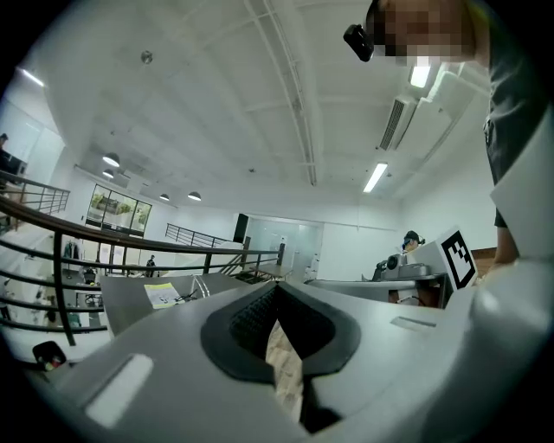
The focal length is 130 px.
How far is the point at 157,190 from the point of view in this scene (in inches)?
203.24

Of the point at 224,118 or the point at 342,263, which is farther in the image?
the point at 342,263

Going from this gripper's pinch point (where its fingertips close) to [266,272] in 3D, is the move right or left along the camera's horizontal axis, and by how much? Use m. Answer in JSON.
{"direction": "left", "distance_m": 0.195}

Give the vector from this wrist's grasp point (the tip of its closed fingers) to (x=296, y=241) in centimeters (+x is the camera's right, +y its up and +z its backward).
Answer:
(83.9, -93.0, -549.9)

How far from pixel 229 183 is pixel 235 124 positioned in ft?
10.669

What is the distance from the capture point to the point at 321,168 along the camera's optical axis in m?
3.295

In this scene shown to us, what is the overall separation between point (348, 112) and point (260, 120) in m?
1.691

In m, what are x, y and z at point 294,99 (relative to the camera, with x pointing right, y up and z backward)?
(0.286, 1.951, -1.659)

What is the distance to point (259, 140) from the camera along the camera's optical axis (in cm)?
291.7

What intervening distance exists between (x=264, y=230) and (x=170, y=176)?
17.118ft

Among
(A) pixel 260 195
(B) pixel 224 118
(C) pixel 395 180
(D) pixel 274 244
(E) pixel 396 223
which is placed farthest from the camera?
(D) pixel 274 244

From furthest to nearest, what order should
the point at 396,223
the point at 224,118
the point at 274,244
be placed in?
1. the point at 274,244
2. the point at 396,223
3. the point at 224,118

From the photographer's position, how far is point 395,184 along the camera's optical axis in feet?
9.570

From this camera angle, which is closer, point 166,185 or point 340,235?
point 340,235

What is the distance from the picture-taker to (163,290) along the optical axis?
1.990 feet

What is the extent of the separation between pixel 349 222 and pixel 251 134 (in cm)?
365.9

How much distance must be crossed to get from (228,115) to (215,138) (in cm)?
94.1

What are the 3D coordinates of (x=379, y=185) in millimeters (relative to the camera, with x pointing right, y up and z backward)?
(3049, 1008, -3241)

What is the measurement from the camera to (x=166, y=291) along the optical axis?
0.614 meters

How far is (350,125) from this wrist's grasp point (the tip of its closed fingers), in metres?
2.850

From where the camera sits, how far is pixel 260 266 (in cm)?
276.7

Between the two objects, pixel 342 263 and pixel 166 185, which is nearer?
pixel 342 263

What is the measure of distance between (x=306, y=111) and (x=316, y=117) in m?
0.203

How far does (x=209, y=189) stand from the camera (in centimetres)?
577.3

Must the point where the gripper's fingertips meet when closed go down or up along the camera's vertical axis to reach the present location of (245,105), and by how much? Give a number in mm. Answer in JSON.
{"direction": "up", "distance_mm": 2233}

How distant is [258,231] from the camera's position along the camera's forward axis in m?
6.109

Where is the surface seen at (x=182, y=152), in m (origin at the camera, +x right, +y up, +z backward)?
(-3.145, 2.219, -3.498)
